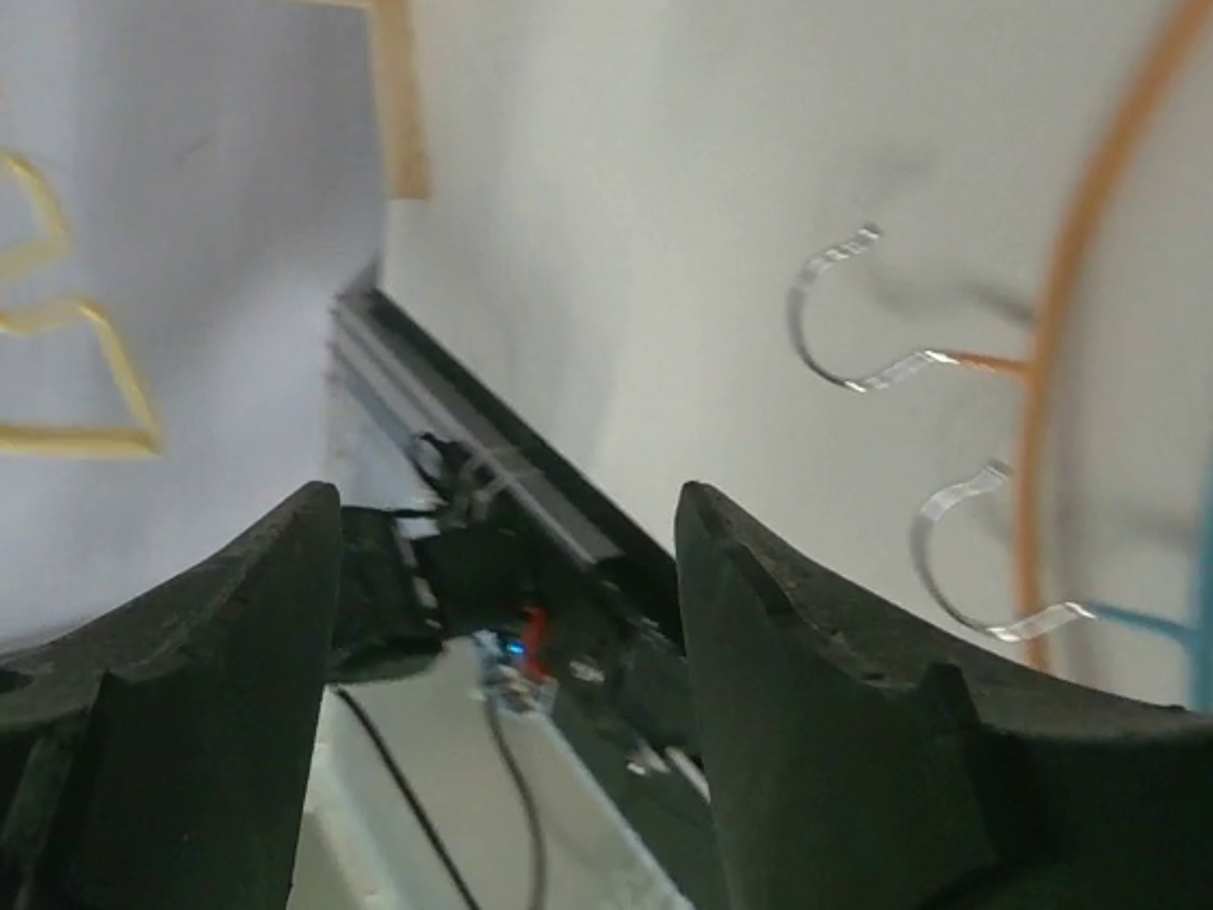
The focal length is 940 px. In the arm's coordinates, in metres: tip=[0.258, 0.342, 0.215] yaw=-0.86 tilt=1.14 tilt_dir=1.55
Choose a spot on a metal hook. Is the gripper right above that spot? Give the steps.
Metal hook: at (1068, 612)
Going straight down, the gripper lands at: (1143, 358)
Error right in the image ~ -0.008 m
Error up in the image ~ -0.079 m
Image right, in the arm's axes = (cos(yaw), sin(yaw)) = (cos(-0.86), sin(-0.86)) = (0.652, -0.758)
Image up, in the arm's axes = (-sin(yaw), cos(yaw)) = (0.758, 0.652)
Move = error right * image right + error up * image up = -0.008 * (0.652, -0.758) + (-0.079) * (0.758, 0.652) = (-0.065, -0.045) m
New position = tip + move = (0.258, 0.342) + (-0.065, -0.045) = (0.193, 0.297) m
Distance to move = sqrt((-0.065)**2 + (-0.045)**2) = 0.079 m
Lined up (within 0.02 m)? 0.079 >= 0.02, so no
